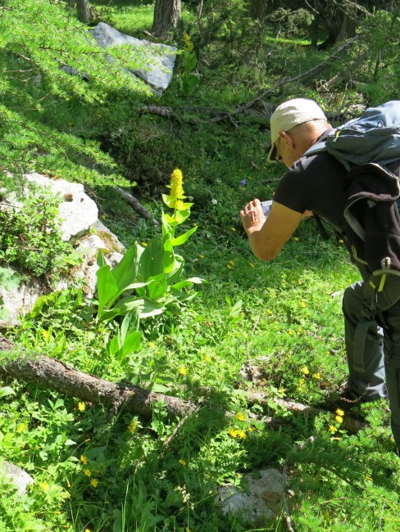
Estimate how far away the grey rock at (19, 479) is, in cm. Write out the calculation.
Edges: (3, 461), (26, 492)
Actual span ≈ 19.2 cm
Span in the image = √((26 − 3)² + (492 − 461)²) = 39 px
Focal length ≈ 560 px
Distance from the camera = focal length × actual span / span in the image = 560 × 19.2 / 39 = 275.7 cm
